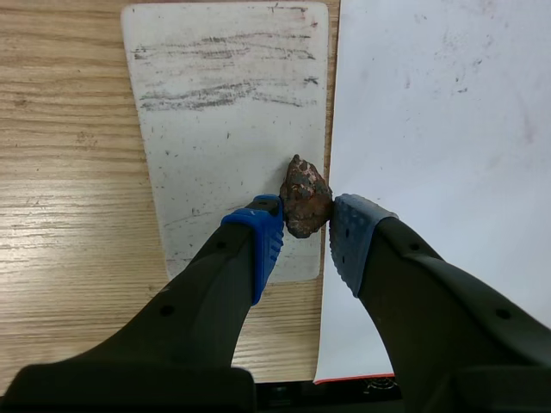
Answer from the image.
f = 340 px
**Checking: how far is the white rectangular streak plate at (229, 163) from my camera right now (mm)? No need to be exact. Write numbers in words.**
One hundred fourteen millimetres.

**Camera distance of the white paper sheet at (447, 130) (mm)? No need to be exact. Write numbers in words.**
One hundred twenty-five millimetres.

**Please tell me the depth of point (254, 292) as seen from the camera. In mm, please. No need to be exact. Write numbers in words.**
One hundred twenty-two millimetres.

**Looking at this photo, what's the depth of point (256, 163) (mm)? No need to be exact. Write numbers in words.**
One hundred fourteen millimetres.

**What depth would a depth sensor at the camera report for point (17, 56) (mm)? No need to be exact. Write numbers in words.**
One hundred six millimetres.

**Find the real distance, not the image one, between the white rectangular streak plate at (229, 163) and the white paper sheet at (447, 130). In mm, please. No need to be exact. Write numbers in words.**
Eighty-one millimetres.

